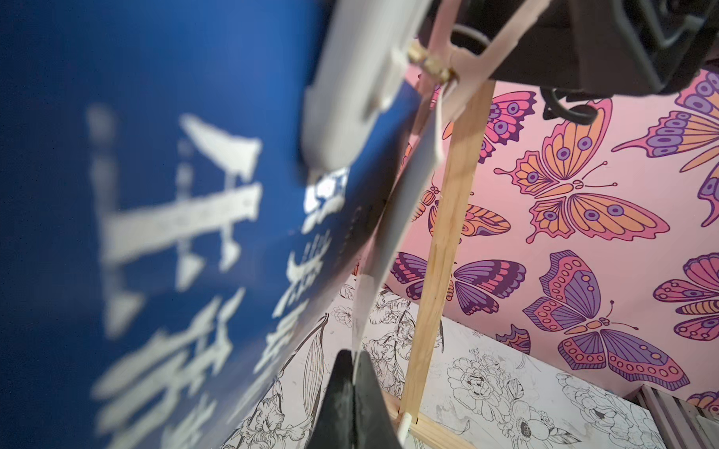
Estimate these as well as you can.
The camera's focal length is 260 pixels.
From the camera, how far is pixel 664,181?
approximately 43.4 cm
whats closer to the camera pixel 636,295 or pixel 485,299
pixel 636,295
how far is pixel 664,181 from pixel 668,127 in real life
approximately 7.9 cm
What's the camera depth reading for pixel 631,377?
approximately 53.3 cm
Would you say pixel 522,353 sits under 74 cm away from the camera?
yep
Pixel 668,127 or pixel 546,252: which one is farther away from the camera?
pixel 546,252
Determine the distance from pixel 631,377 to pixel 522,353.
approximately 19.5 cm
